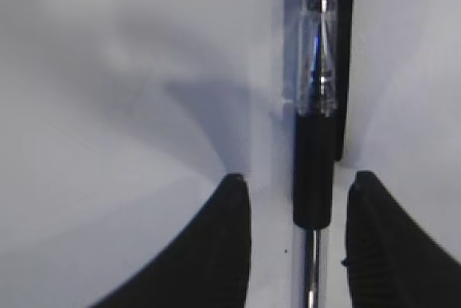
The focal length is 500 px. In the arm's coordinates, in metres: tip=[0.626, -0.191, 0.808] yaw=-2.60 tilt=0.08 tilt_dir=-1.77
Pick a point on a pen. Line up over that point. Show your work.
Pen: at (318, 60)
Where the gripper would land: (294, 171)
Error right in the picture ≈ 0.005 m
Error up in the picture ≈ 0.028 m
Picture right, in the arm's axes = (cos(yaw), sin(yaw)) = (cos(-2.60), sin(-2.60)) = (-0.857, -0.516)
Picture up, in the arm's axes = (-sin(yaw), cos(yaw)) = (0.516, -0.857)
Move = error right × picture right + error up × picture up = 0.005 × (-0.857, -0.516) + 0.028 × (0.516, -0.857) = (0.010, -0.027) m
Goal = tip + move = (0.626, -0.191) + (0.010, -0.027) = (0.636, -0.218) m
Length of the move = √(0.010² + (-0.027)²) = 0.029 m
Lined up before the move (within 0.02 m)? 0.029 ≥ 0.02, so no
